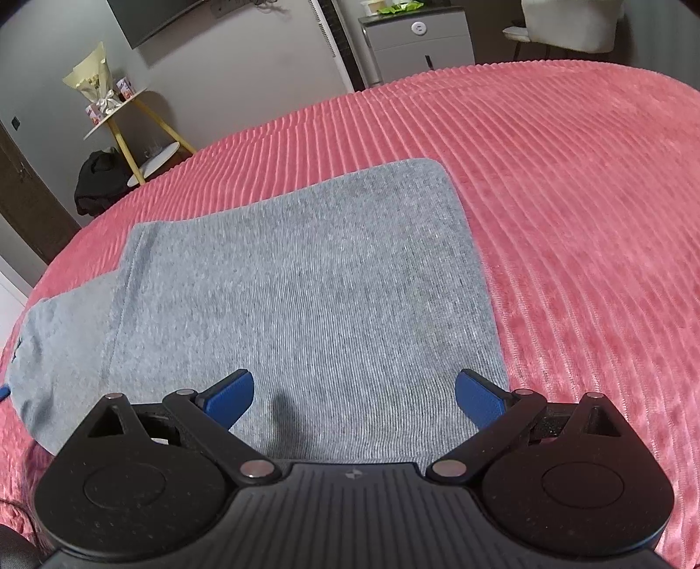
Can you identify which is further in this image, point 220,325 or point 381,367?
point 220,325

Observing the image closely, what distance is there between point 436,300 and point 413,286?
0.052ft

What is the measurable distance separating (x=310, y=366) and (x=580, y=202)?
0.208m

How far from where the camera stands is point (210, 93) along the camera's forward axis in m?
1.430

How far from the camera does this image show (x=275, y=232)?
228mm

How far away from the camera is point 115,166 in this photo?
145.6 cm

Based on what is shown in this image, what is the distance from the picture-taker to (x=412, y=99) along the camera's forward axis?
0.345 metres

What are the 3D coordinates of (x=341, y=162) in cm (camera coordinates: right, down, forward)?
(-1.3, -13.6, 30.2)

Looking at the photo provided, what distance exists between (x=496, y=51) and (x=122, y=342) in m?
1.543

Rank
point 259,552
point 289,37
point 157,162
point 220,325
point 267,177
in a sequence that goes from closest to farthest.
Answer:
point 259,552 → point 220,325 → point 267,177 → point 289,37 → point 157,162

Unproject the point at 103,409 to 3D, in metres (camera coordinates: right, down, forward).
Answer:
(-0.071, 0.031, 0.068)

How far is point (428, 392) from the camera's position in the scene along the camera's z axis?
14.5cm

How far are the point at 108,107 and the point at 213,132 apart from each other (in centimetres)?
68.1

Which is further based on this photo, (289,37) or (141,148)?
(141,148)

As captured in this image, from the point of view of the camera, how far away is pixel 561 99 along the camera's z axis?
262 mm

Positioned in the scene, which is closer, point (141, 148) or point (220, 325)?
point (220, 325)

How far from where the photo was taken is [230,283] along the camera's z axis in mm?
217

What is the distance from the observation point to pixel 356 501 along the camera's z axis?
50 mm

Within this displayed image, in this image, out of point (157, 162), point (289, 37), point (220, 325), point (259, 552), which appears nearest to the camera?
point (259, 552)

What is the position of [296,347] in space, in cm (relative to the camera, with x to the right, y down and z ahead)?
(-3.2, 2.6, 17.7)

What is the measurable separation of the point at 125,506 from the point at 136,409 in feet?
0.153

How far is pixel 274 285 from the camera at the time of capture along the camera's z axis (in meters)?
0.203

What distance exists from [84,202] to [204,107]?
0.925 m
